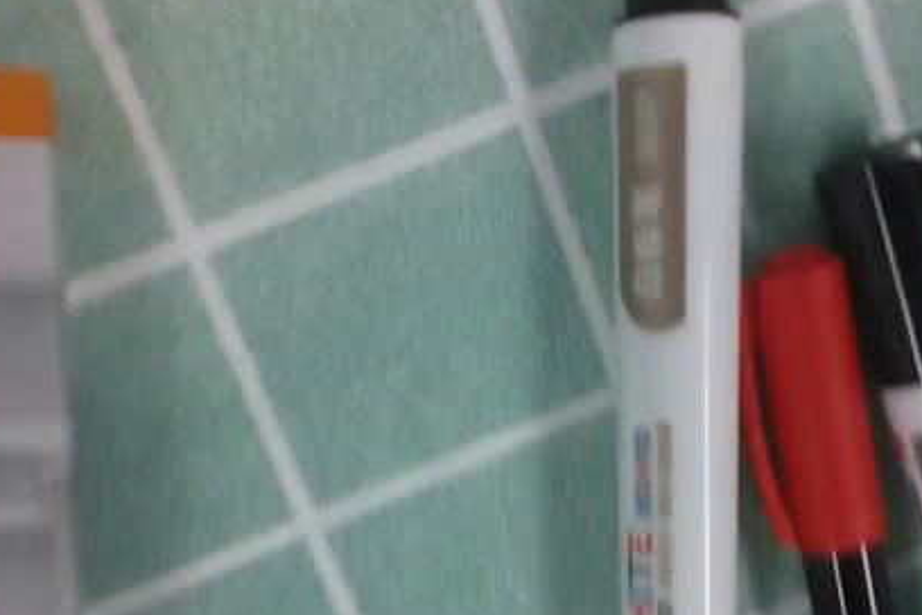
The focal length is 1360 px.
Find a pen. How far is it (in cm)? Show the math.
Pixel: (679, 35)
Endpoints: (622, 499), (735, 499)
Span in the image = 735 - 622 = 113 px
True span ≈ 1.4 cm
Distance = focal length × true span / span in the image = 1360 × 1.4 / 113 = 16.8 cm
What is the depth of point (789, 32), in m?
0.179
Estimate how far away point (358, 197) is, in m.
0.175
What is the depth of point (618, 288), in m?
0.173
